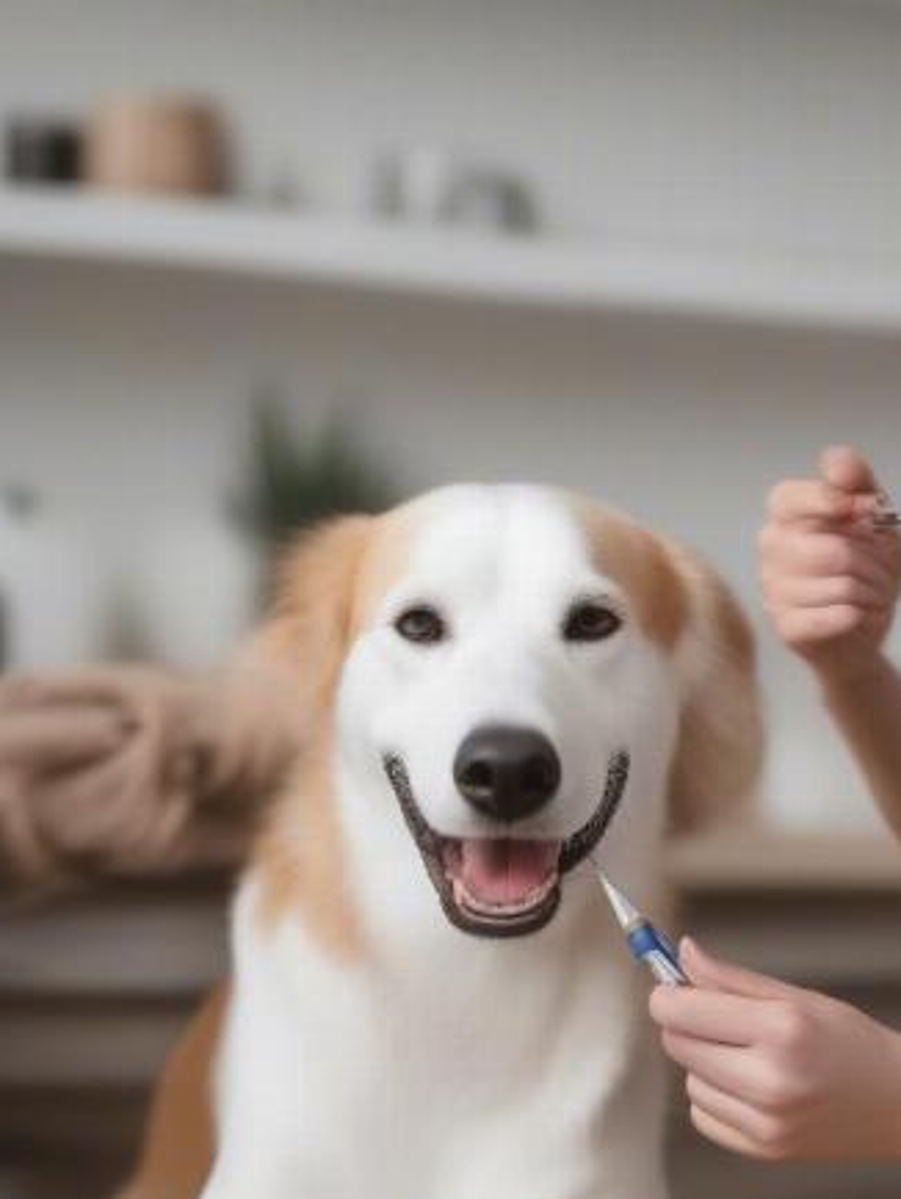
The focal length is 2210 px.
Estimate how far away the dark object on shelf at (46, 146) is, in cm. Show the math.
Endpoints: (0, 150), (85, 150)
Physical span ≈ 8.2 cm
Span in the image = 85 - 0 = 85 px
Depth = focal length * physical span / span in the image = 2210 * 8.2 / 85 = 213.2 cm
